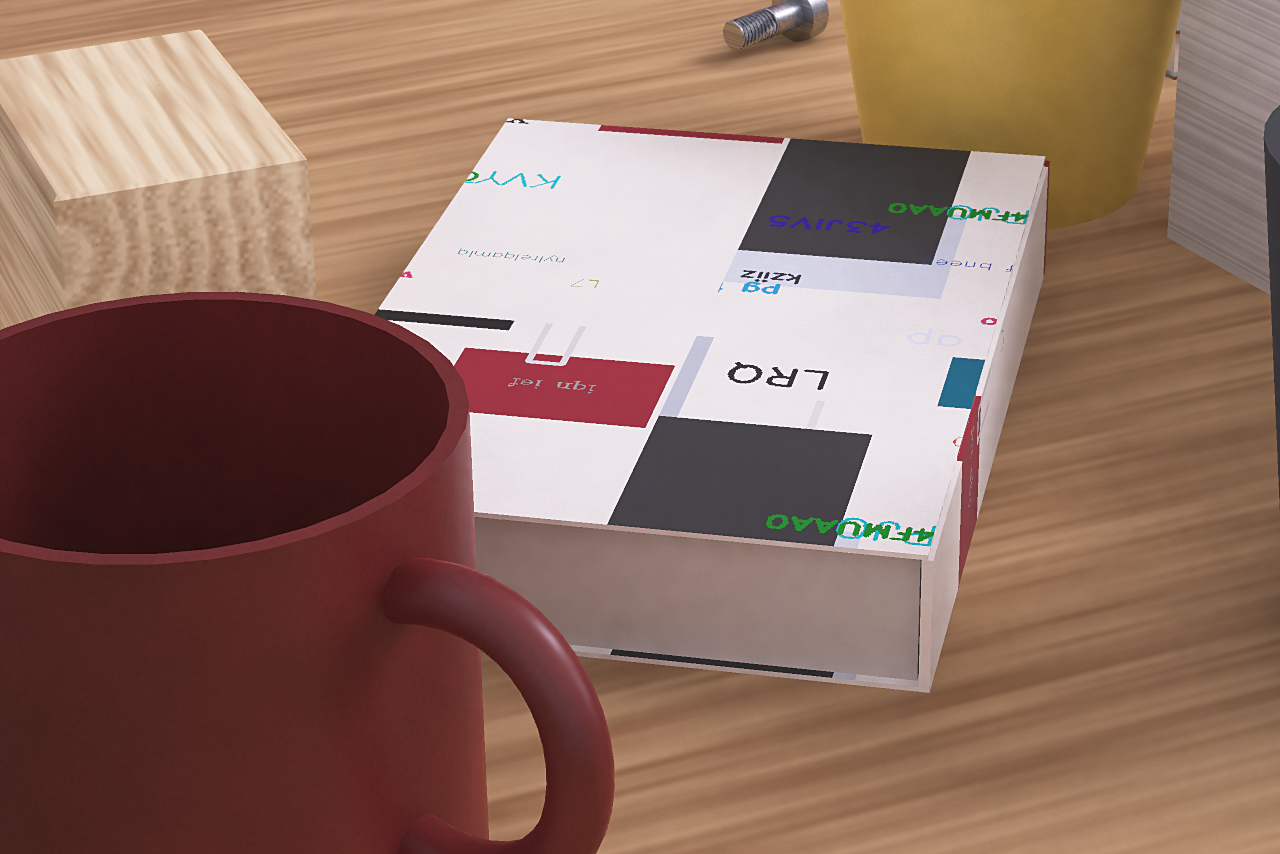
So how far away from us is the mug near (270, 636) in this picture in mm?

472 mm

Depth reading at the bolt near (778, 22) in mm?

853 mm

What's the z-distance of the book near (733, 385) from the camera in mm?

626 mm

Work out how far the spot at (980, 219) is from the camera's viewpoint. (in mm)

693 mm

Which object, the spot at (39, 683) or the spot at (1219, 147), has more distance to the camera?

the spot at (1219, 147)

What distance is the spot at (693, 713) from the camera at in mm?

575 mm

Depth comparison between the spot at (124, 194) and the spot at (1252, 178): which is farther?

the spot at (1252, 178)

